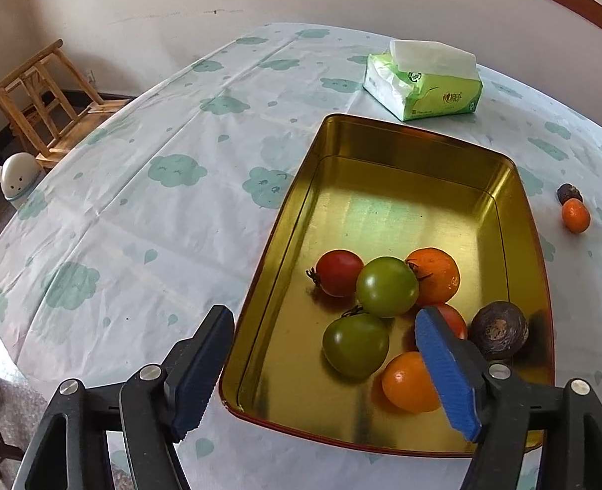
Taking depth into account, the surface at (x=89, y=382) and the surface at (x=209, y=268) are 12.8 centimetres apart.
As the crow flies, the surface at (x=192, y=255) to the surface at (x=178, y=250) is 1.4 centimetres.
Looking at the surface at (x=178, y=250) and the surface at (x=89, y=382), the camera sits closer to the surface at (x=89, y=382).
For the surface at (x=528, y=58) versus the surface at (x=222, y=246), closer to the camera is the surface at (x=222, y=246).
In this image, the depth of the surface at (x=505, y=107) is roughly 37.5 centimetres.
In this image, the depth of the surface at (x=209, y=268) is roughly 21.7 centimetres.
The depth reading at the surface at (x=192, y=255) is 22.3 centimetres.
